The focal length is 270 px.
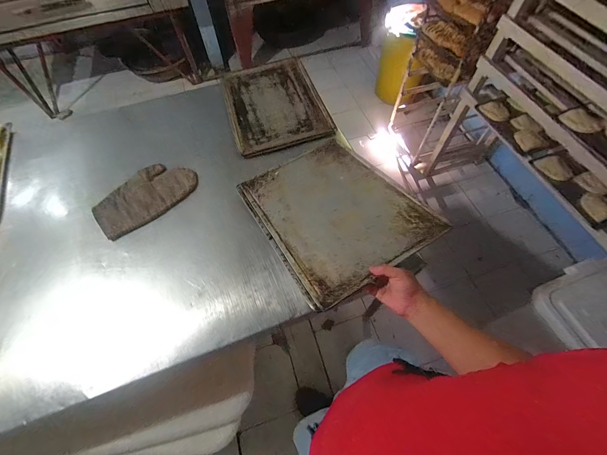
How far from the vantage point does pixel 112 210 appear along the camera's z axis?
79.1cm

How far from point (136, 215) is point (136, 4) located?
2.22m

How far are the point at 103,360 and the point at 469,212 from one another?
6.207ft

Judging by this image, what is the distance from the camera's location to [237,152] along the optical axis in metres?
0.88

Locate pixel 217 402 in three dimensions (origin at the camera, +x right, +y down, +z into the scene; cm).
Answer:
(-26.4, 54.1, 82.3)

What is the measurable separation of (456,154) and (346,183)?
1.55 meters

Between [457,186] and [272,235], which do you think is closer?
[272,235]

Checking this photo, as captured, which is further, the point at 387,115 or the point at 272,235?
the point at 387,115

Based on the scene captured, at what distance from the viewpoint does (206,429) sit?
801 millimetres

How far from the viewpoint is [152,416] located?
0.79 m

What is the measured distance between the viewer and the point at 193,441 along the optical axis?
789mm

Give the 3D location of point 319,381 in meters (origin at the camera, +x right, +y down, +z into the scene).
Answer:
(0.078, 0.763, 1.314)

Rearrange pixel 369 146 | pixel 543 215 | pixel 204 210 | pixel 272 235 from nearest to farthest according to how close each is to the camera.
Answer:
pixel 272 235, pixel 204 210, pixel 543 215, pixel 369 146

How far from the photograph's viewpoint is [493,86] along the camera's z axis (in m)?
1.23

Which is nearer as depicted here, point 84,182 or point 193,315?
point 193,315

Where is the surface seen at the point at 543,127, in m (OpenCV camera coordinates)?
(0.934, -0.389, 1.036)

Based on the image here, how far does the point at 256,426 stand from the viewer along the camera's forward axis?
121.2cm

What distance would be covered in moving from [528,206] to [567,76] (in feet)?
3.06

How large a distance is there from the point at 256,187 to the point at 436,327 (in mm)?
544

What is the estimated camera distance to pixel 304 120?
0.94 meters

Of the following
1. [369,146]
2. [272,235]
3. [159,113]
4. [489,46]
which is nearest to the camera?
[272,235]

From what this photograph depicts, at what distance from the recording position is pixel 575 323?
0.88m

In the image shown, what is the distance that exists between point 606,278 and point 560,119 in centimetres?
59.7
